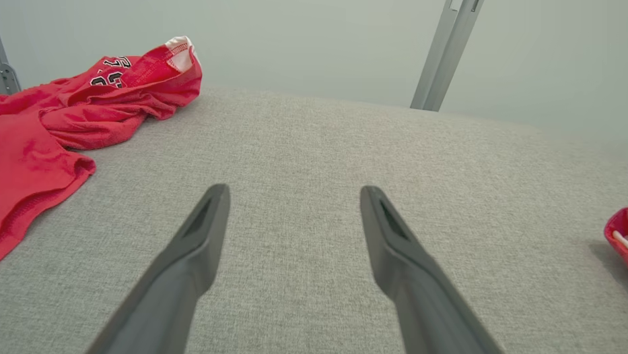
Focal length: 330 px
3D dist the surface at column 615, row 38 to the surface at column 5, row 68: 1.38 m
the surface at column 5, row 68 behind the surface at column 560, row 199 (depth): 0.38 m
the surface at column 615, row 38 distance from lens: 0.71 m
